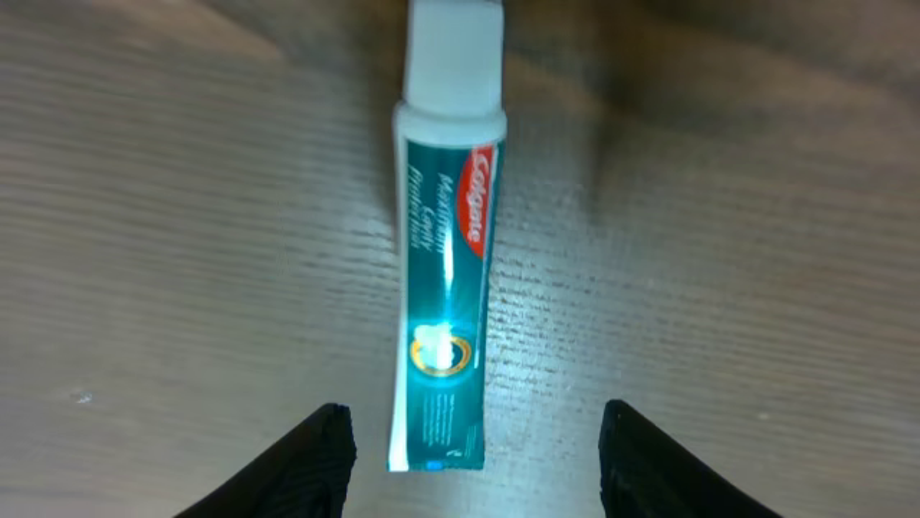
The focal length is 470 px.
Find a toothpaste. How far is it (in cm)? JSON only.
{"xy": [447, 289], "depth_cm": 10.4}
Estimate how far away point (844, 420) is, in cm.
14.6
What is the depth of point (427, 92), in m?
0.084
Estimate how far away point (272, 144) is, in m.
0.110
